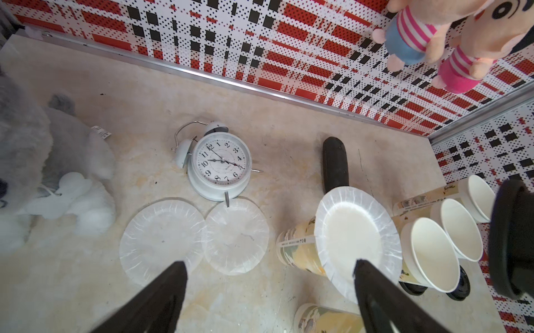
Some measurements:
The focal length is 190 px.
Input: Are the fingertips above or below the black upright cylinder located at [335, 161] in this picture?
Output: In the picture, the fingertips are below the black upright cylinder located at [335, 161].
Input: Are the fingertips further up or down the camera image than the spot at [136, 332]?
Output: In the camera image, the fingertips appear further up.
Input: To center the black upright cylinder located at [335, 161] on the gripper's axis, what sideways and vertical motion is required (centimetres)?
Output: To line the gripper up with the black upright cylinder located at [335, 161] in its own frame, it should move 15.5 cm right and 10.6 cm down.
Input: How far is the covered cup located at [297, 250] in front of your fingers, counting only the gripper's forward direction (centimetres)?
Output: Along the gripper's pointing direction, the covered cup located at [297, 250] lies ahead of the fingertips by 12.0 cm.
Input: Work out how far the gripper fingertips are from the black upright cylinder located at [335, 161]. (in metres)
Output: Straight-line range from the fingertips to the black upright cylinder located at [335, 161]: 0.385 m.
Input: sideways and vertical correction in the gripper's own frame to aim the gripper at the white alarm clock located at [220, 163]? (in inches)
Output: The in-plane displacement from the gripper axis to the white alarm clock located at [220, 163] amounts to 3.4 in left and 2.4 in down.
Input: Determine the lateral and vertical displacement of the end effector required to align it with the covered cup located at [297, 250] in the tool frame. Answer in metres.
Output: The alignment correction needed for the covered cup located at [297, 250] in the end effector's frame is 0.038 m right and 0.131 m down.
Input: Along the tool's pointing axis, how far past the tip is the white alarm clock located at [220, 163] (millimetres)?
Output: Projected onto the approach axis, the distance from the fingertips to the white alarm clock located at [220, 163] comes to 233 mm.
